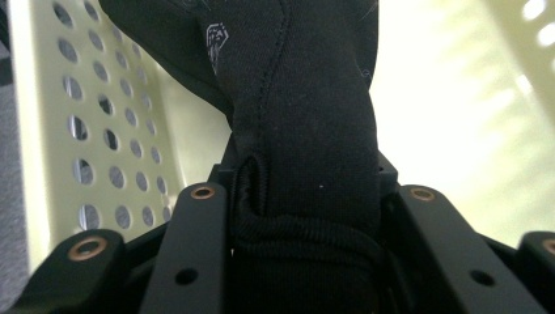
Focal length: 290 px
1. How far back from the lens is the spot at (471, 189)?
About 0.135 meters.
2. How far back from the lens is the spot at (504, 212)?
About 0.132 meters.
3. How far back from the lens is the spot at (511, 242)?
About 0.130 meters.
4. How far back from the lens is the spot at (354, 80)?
About 0.078 meters.
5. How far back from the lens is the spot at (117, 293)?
About 0.056 meters.
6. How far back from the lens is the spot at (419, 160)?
About 0.140 meters.
